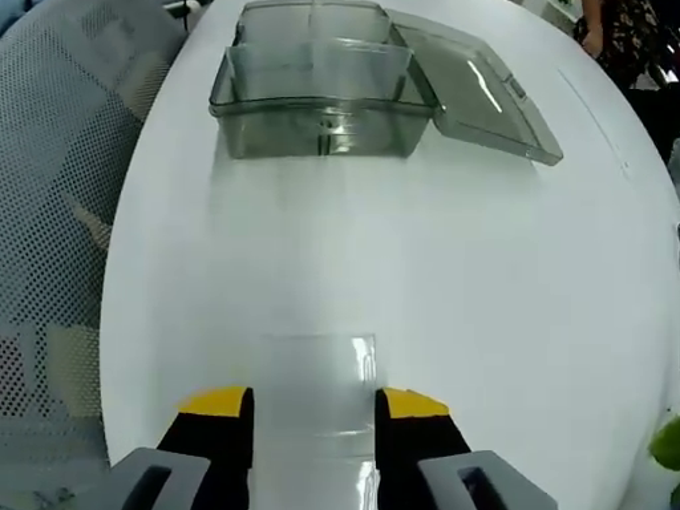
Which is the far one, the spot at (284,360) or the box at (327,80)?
the box at (327,80)
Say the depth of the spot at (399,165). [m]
0.165 meters
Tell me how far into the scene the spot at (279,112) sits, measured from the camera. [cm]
11.8 centimeters
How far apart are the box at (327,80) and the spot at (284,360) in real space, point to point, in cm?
19.5 centimeters
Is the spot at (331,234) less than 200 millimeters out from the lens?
yes
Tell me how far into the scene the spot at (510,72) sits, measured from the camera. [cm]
18.2 centimeters
